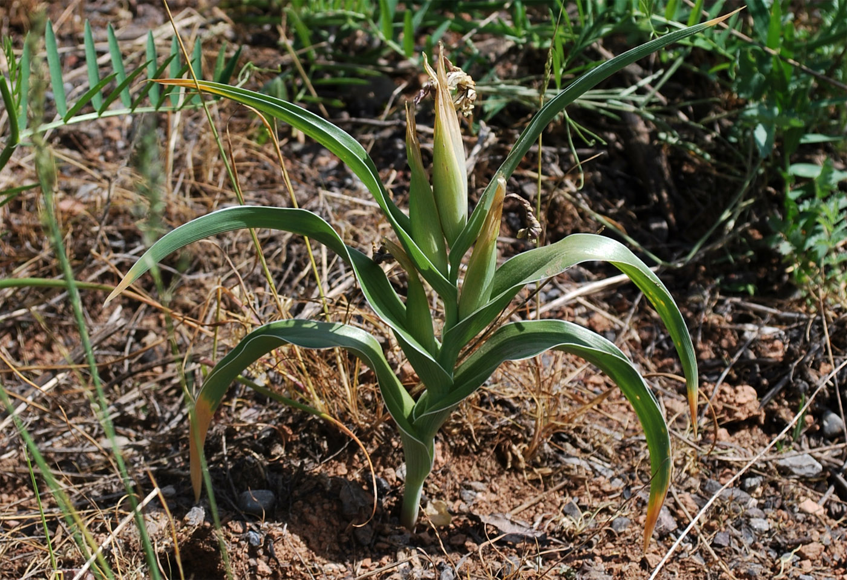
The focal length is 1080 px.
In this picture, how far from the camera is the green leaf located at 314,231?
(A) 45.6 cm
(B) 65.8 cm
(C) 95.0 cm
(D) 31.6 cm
A
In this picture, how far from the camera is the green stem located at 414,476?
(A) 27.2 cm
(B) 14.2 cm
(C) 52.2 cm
C
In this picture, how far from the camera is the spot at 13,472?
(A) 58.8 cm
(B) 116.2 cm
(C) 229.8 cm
A
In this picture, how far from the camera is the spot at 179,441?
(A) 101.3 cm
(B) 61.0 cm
B
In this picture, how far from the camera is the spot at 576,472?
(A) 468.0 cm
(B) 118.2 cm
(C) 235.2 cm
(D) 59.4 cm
D
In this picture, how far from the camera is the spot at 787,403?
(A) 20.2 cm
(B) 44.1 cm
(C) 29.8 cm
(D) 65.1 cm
D
